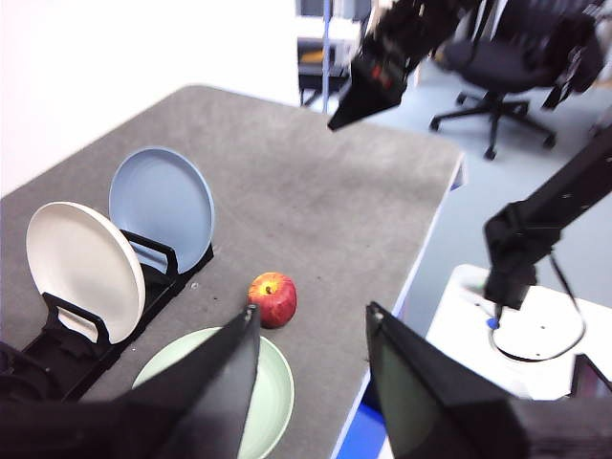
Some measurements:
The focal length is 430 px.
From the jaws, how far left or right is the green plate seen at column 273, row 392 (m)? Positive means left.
0.050
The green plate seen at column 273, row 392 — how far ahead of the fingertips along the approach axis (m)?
0.320
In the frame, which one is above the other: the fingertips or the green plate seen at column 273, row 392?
the fingertips
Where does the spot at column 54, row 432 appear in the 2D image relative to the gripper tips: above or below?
below
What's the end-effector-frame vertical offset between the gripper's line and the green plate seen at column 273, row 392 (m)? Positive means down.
0.306
